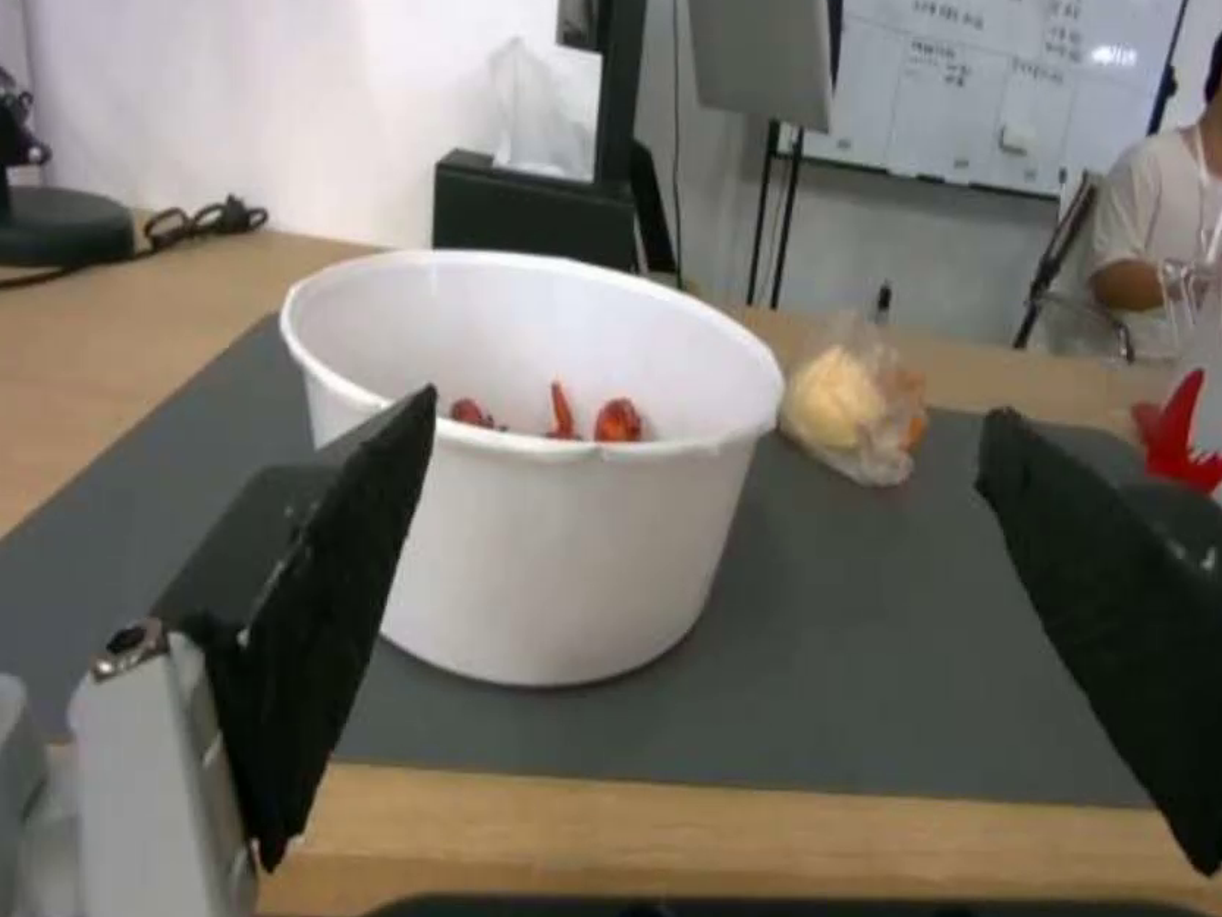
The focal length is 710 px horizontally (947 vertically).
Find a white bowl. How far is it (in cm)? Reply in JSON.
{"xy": [561, 559], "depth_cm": 25.8}
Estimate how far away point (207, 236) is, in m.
0.72
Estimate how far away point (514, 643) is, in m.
0.27
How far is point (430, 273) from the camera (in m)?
0.41
